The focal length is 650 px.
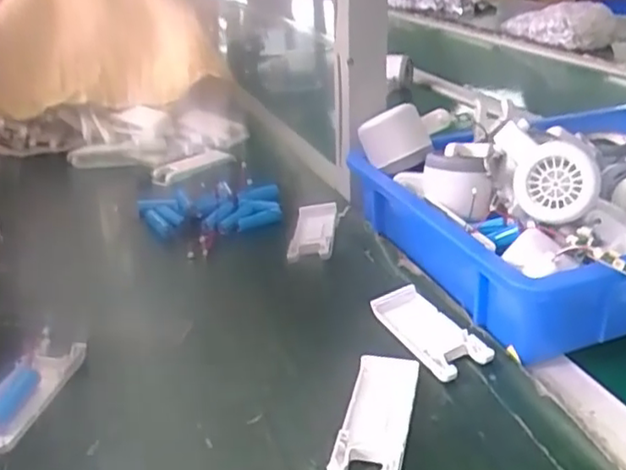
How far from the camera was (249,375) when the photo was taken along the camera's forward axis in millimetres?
445

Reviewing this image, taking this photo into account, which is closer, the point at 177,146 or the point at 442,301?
the point at 442,301

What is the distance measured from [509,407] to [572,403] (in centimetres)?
4.1

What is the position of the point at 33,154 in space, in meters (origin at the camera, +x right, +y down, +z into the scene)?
(-0.382, -0.111, 0.891)

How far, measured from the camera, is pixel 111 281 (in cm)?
60.2

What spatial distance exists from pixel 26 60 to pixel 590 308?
925mm

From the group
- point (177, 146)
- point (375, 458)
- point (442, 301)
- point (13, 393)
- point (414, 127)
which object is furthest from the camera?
point (177, 146)

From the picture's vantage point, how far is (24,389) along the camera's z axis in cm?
43.5

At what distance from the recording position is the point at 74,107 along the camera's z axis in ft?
2.951

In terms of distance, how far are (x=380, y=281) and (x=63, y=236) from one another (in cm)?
33.7

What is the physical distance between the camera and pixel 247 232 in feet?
2.155

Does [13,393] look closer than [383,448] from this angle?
No

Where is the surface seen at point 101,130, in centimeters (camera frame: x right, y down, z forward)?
(-28.3, -14.0, 87.4)

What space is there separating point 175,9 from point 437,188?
0.510 m

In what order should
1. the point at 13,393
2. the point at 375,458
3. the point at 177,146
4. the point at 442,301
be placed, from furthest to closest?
the point at 177,146, the point at 442,301, the point at 13,393, the point at 375,458

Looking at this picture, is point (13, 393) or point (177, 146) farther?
point (177, 146)

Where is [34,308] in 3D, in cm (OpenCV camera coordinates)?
(-23.7, 6.2, 55.4)

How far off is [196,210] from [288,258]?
0.124 m

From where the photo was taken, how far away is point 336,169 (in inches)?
29.73

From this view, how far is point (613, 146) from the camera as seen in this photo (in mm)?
670

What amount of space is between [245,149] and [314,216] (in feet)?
0.731

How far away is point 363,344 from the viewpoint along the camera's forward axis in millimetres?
459

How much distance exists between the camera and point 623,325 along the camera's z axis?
457 millimetres
